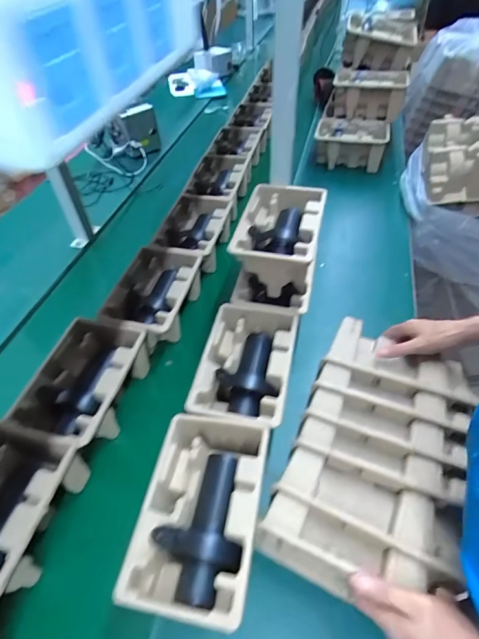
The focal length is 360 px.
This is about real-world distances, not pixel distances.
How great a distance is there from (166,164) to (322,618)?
1.401 m

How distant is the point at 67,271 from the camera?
100.0 centimetres

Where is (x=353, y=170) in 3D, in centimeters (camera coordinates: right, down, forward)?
(38.2, -49.6, 121.2)

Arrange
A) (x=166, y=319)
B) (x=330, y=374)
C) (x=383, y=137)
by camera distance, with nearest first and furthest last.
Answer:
(x=330, y=374) < (x=166, y=319) < (x=383, y=137)

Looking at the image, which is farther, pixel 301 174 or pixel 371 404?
pixel 301 174

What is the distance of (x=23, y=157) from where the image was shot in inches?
5.16

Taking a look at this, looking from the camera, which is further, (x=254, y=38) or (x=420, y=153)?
(x=254, y=38)

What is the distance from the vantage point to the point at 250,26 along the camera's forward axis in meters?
2.218

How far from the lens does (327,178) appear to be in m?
1.223

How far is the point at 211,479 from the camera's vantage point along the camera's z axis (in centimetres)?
50.3

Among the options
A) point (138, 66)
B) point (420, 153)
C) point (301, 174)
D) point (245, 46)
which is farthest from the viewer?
point (245, 46)

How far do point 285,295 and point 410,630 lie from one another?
0.497 meters

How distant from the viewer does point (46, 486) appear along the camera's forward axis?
48.1cm

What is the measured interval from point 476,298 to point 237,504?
98.0 cm

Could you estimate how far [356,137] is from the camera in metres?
1.145

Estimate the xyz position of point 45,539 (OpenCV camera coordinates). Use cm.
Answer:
(-28.7, 32.5, 53.7)

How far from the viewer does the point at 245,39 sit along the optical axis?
215.9 cm

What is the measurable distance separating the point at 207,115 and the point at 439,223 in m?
1.151

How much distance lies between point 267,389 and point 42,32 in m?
0.519

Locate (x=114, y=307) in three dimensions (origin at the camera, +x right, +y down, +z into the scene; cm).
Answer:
(-23.9, -2.3, 69.4)

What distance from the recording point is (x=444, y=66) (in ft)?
4.346

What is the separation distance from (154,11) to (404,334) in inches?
21.46

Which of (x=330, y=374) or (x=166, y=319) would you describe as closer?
(x=330, y=374)
